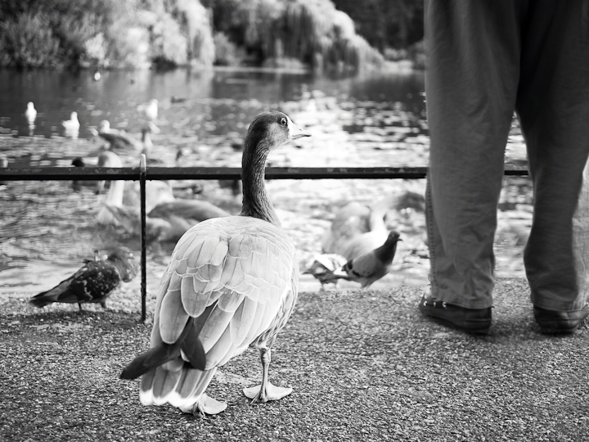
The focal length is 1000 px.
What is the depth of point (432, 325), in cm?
226.5
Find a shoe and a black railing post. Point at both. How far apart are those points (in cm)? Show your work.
Shoe: pixel (456, 316), depth: about 219.4 cm
Black railing post: pixel (142, 226), depth: about 231.1 cm
Offset in the image plane: about 73.5 cm
Depth offset = 231.1 - 219.4 = 11.7 cm
Total distance = sqrt(offset in the image plane^2 + depth offset^2) = sqrt(73.5^2 + 11.7^2) = 74.4 cm
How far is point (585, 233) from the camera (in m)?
2.177
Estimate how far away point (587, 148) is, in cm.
213.5
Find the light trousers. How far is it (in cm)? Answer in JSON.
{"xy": [551, 113], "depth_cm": 215.3}
